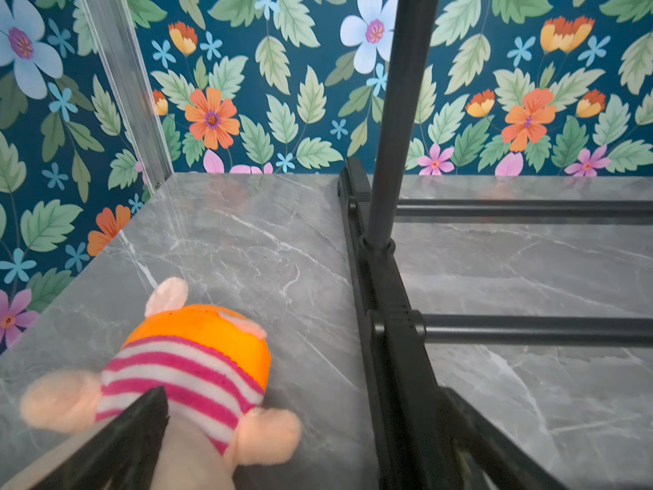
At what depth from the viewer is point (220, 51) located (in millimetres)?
381

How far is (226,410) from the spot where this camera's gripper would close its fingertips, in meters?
0.04

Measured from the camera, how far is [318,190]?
0.40m

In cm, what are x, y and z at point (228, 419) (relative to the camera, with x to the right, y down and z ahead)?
(-4.2, 7.0, 11.3)

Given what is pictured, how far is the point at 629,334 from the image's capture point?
0.727 ft

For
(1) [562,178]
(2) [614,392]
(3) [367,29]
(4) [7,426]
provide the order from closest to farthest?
(4) [7,426] < (2) [614,392] < (3) [367,29] < (1) [562,178]

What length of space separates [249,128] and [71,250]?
0.29m

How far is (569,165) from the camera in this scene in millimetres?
480

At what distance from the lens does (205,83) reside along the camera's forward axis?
1.320ft

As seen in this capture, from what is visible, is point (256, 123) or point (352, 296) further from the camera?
point (256, 123)

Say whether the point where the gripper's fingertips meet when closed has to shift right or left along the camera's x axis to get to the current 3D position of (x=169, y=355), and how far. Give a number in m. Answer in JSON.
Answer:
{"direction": "left", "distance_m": 0.066}

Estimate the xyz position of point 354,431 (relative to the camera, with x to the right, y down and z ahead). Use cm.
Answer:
(1.6, 10.5, 16.5)

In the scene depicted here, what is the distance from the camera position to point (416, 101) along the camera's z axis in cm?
17.8

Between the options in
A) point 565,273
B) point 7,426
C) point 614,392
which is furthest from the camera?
point 565,273

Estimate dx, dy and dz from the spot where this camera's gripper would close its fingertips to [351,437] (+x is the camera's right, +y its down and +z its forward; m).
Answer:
(0.022, 0.056, 0.068)

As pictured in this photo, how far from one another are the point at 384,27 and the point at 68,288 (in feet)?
1.53

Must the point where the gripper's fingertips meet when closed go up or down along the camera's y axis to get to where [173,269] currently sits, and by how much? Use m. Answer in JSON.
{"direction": "up", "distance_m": 0.028}

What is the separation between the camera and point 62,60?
29.6 cm

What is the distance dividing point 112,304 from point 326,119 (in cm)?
36.7

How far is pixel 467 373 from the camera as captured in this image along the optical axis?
20.1 cm

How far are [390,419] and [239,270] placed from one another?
17.9cm

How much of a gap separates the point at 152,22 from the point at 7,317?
0.38m

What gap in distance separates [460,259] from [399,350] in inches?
6.33

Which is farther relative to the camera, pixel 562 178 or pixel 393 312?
pixel 562 178

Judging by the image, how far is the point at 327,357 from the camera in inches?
7.93

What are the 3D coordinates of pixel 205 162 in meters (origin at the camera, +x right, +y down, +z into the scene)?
(-0.214, -0.135, 0.466)

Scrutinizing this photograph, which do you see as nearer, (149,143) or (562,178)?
(149,143)
